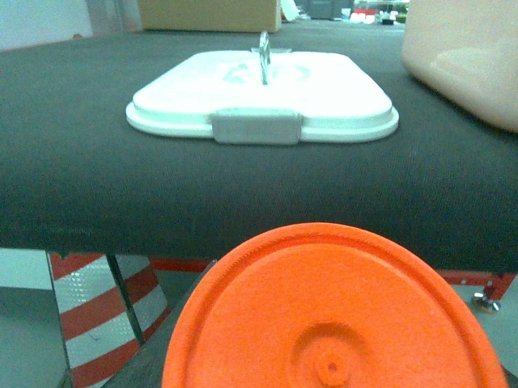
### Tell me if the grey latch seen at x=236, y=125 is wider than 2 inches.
no

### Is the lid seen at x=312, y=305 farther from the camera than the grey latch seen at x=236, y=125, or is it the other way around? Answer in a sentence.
Of the lid seen at x=312, y=305 and the grey latch seen at x=236, y=125, the one sitting further away is the grey latch.

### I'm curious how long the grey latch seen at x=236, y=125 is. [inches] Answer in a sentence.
Taking its longest dimension, the grey latch seen at x=236, y=125 measures about 2.6 inches.

